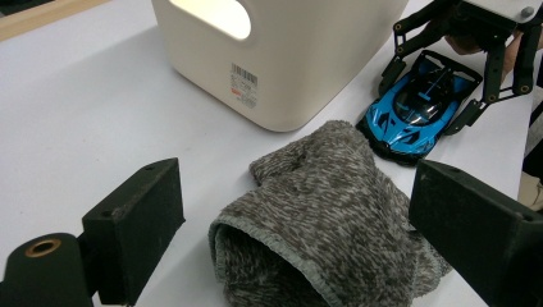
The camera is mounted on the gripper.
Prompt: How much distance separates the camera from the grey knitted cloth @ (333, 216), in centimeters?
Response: 12.6 centimeters

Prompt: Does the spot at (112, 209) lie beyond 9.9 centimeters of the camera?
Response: Nope

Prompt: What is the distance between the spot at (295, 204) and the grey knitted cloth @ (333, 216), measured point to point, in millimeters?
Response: 20 millimeters

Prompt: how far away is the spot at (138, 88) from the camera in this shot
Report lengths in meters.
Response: 0.277 meters

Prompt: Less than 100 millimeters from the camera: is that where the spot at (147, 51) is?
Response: Nope

